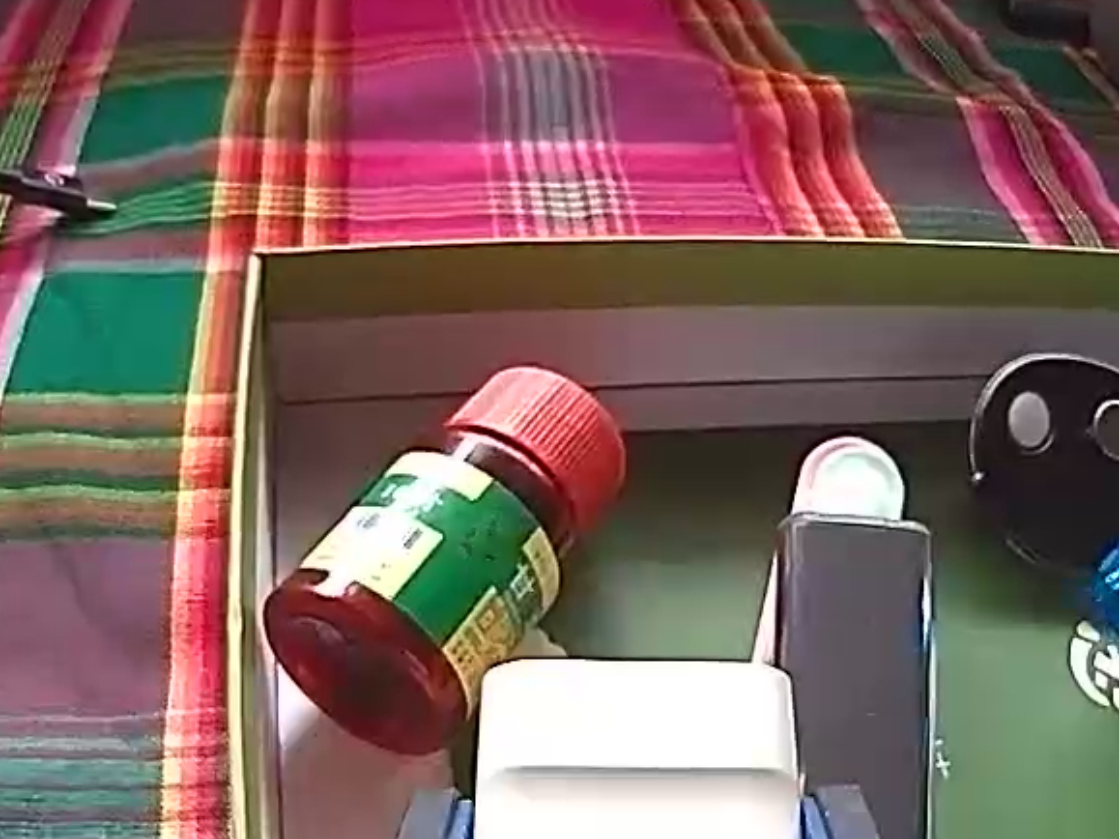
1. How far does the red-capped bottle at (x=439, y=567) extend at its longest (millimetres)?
Roughly 61 mm.
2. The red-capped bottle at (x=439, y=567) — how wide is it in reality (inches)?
Approximately 1.2 in.
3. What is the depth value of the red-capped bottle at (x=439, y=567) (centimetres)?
Its depth is about 15.4 cm.
